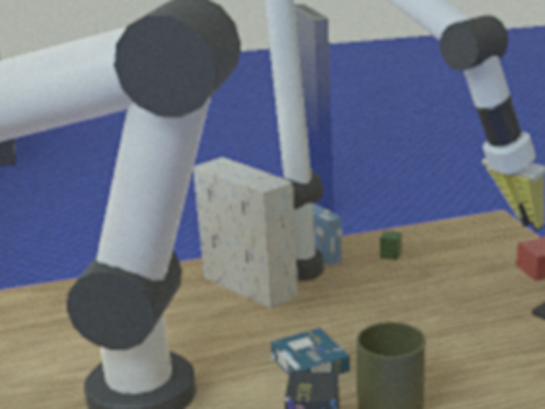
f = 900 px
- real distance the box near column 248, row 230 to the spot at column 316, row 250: 166 millimetres.
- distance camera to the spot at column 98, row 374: 1178 millimetres.
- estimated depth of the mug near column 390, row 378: 1066 millimetres.
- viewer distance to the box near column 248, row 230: 1367 millimetres.
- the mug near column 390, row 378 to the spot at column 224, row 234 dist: 440 millimetres.
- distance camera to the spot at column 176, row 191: 1034 millimetres.
